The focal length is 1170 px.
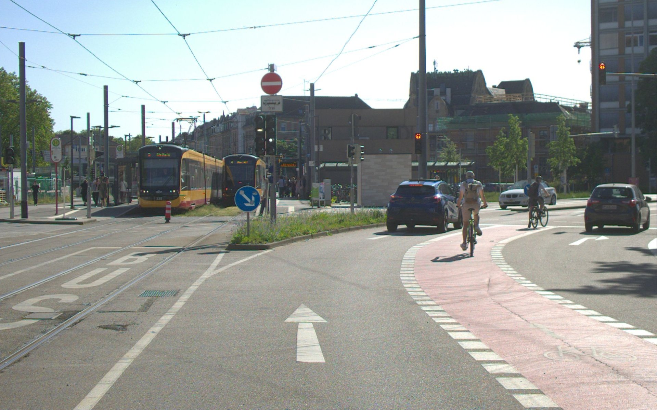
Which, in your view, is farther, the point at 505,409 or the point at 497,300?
the point at 497,300

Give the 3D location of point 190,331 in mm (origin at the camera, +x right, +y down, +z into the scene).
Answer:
(-1399, 1340, 12059)

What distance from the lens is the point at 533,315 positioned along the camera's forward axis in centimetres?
1387

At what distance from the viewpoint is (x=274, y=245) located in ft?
86.6

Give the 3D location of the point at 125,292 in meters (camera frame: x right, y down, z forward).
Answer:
(-2.79, 1.28, 16.30)

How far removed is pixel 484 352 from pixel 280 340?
6.58ft

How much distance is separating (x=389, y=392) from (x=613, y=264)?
50.7ft

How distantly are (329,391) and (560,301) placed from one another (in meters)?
7.89

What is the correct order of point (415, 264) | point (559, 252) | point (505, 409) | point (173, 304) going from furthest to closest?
point (559, 252) > point (415, 264) > point (173, 304) > point (505, 409)

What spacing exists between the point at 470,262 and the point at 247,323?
443 inches

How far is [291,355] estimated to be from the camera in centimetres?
1053

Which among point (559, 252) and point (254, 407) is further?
point (559, 252)

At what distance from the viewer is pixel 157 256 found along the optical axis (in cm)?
2455

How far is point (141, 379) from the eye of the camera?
918 centimetres

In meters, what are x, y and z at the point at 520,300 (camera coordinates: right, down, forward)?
(2.64, 1.34, 15.88)

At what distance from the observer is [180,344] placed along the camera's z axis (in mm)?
11092

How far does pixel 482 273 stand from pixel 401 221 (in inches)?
579

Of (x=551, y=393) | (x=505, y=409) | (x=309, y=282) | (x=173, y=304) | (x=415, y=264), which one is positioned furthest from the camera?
(x=415, y=264)

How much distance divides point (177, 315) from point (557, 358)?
4.85 meters

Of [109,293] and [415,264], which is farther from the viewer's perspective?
[415,264]

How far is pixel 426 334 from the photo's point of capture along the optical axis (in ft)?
39.2

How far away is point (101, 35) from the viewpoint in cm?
3245

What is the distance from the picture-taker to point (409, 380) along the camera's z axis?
9.19 metres
